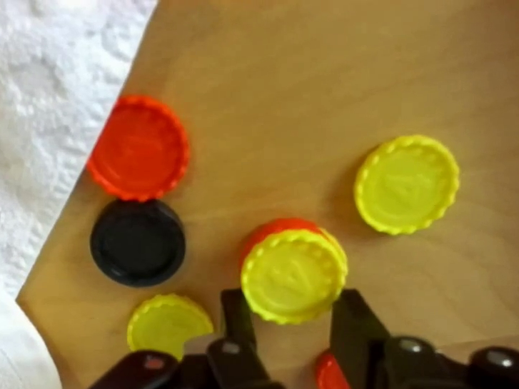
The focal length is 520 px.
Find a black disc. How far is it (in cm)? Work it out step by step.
Pixel: (136, 235)
Edges: (90, 243), (185, 243)
Size in the image = 185 - 90 = 95 px
Real size ~ 3.1 cm
Depth = focal length * real size / size in the image = 520 * 3.1 / 95 = 17.0 cm
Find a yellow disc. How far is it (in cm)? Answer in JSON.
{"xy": [406, 185], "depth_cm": 16.5}
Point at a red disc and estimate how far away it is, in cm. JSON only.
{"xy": [333, 387], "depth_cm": 20.7}
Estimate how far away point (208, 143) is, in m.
0.161
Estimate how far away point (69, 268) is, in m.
0.183
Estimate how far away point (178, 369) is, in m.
0.123
